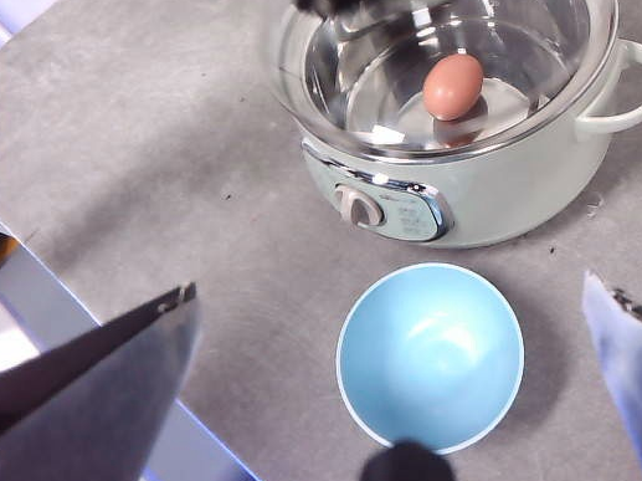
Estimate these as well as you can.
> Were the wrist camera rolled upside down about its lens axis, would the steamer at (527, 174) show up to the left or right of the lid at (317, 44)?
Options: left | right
left
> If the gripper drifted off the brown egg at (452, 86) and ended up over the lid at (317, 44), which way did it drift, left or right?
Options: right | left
left
